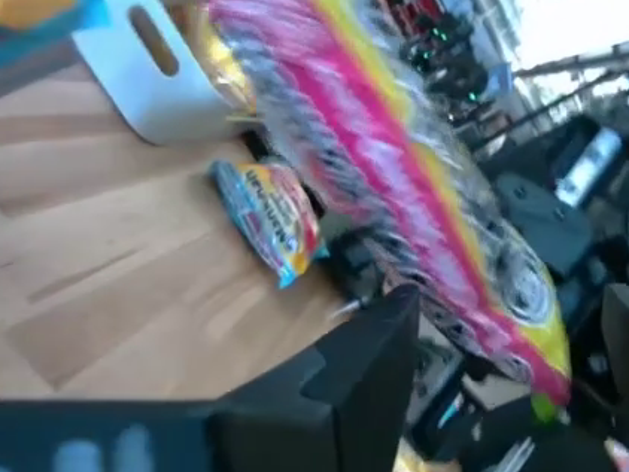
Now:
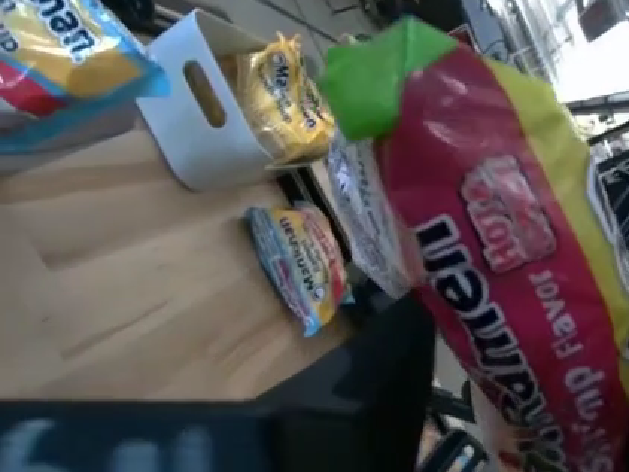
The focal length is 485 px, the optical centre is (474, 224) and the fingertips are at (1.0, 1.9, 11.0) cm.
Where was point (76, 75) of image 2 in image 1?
[7, 3]
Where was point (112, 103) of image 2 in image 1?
[48, 38]
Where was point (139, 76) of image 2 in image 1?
[74, 5]
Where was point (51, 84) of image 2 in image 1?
out of view
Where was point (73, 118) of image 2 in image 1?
[8, 52]
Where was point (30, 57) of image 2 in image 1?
out of view
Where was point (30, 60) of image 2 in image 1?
out of view
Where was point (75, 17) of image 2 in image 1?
out of view
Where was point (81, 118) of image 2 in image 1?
[15, 52]
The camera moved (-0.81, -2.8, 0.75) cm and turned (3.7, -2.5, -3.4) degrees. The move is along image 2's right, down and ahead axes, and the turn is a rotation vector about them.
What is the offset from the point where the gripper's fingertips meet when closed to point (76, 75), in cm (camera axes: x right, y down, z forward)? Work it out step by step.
In image 1: (7, 3)
Lens distortion: small
Without the rotation = (7, 3) rotated by (-3.7, 2.5, 3.4) degrees = (70, 23)
Disparity in y = 23 - 75 = -52 px
Pixels from centre = 23 - 224 = -201 px
Depth = (focal length × move down - pixels from centre × move ahead) / disparity = (485 × (-2.8) - (-201) × 0.75) / (-52) = (-1358 - (-150.75)) / (-52) = -1207.25 / (-52) = 23.2 cm
Right of the camera ≈ -19.3 cm
Down from the camera ≈ -7.3 cm
Offset = (right, down, depth) - fingertips = (-19.3, -7.3, 23.2) - (1.0, 1.9, 11.0) = (-20.3, -9.2, 12.2) cm
Between the fingers? no
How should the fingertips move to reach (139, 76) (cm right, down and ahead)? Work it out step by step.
In image 1: (74, 5)
Lens distortion: small
Without the rotation = (74, 5) rotated by (-3.7, 2.5, 3.4) degrees = (130, 27)
Disparity in y = 27 - 76 = -49 px
Pixels from centre = 27 - 224 = -197 px
Depth = (focal length × move down - pixels from centre × move ahead) / disparity = (485 × (-2.8) - (-197) × 0.75) / (-49) = (-1358 - (-147.75)) / (-49) = -1210.25 / (-49) = 24.7 cm
Right of the camera ≈ -17.3 cm
Down from the camera ≈ -7.6 cm
Offset = (right, down, depth) - fingertips = (-17.3, -7.6, 24.7) - (1.0, 1.9, 11.0) = (-18.3, -9.5, 13.7) cm
Between the fingers? no
